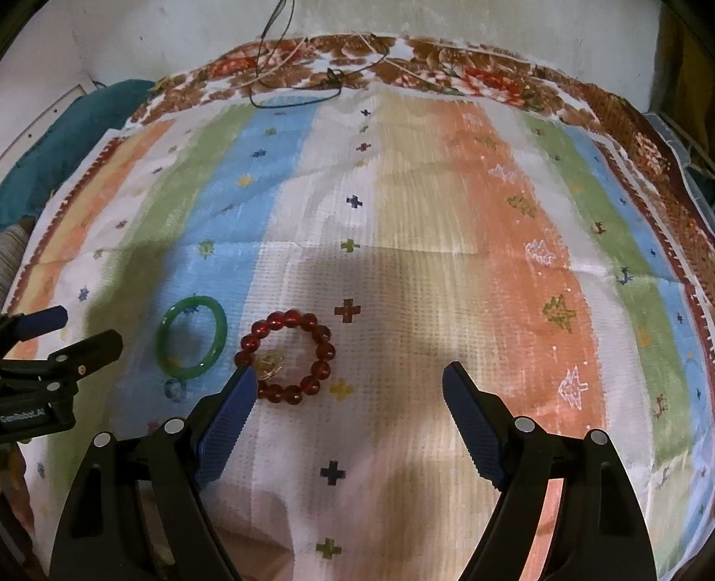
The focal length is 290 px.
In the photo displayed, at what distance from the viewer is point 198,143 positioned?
378 millimetres

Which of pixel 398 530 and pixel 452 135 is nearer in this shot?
pixel 398 530

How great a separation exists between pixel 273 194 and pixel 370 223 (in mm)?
113

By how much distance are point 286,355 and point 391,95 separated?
18.79 inches

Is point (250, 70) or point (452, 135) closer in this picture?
point (452, 135)

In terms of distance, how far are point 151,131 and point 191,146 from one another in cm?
24.2

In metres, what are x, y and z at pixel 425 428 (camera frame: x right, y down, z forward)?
(0.044, 0.090, 0.166)

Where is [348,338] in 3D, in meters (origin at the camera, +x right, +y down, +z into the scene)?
(-0.007, 0.034, 0.201)

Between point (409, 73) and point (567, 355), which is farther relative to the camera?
point (409, 73)

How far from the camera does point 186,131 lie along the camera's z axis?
41.2cm

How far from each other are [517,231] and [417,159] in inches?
5.86

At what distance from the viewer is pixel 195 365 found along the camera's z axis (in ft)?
0.630

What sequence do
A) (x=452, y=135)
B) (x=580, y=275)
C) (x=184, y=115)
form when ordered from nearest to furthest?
(x=580, y=275) → (x=452, y=135) → (x=184, y=115)

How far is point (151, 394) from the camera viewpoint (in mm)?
176

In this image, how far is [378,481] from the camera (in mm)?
148

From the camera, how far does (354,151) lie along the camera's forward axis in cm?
32.6

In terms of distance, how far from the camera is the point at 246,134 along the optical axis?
1.228ft

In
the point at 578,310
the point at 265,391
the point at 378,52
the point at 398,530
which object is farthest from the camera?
the point at 378,52

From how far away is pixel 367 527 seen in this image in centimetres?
13.1

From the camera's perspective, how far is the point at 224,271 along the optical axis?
0.236m

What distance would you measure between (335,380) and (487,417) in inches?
4.93

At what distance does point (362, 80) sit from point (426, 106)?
0.169 metres

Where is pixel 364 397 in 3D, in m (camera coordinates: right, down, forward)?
(0.005, 0.070, 0.178)
